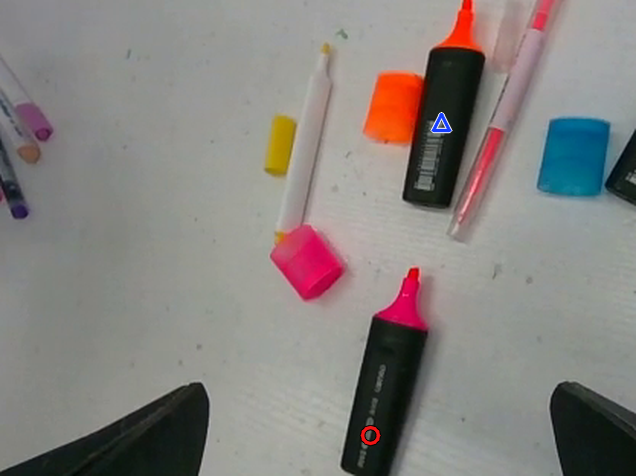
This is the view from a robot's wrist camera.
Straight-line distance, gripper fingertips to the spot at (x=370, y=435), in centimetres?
Roughly 13 cm
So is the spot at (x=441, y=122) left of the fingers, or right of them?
Right
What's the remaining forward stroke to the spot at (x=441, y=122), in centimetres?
Roughly 16 cm
